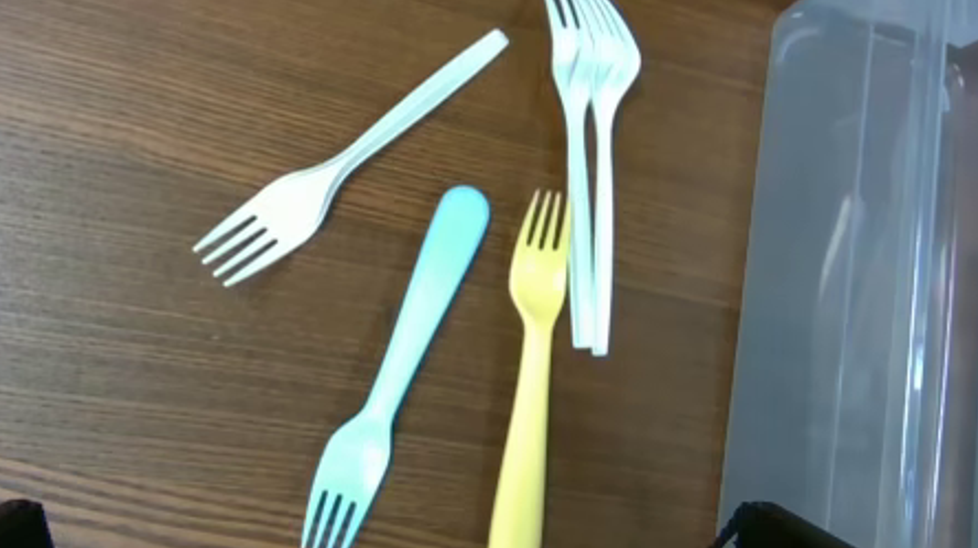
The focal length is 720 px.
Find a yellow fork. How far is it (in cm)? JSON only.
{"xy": [538, 258], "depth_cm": 30.5}
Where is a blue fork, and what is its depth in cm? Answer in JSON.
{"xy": [353, 467], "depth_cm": 27.9}
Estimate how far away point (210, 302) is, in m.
0.280
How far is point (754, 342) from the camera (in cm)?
32.1
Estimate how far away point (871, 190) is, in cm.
26.1
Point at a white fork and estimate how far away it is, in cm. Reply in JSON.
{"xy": [278, 216], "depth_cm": 28.6}
